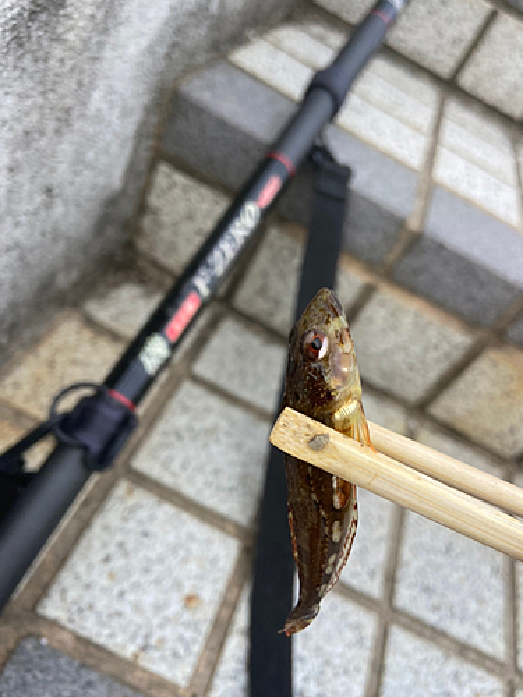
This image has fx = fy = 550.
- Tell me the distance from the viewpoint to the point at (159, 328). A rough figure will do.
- Measured from the camera, the point at (159, 328) is 31 cm away.
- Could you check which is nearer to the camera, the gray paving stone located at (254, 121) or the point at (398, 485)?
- Of the gray paving stone located at (254, 121) and the point at (398, 485), the shallower in depth is the point at (398, 485).
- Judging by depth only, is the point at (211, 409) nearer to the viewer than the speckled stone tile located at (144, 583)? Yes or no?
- No
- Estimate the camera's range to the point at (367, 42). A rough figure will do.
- The camera is separated from the point at (367, 42) by 38 cm.
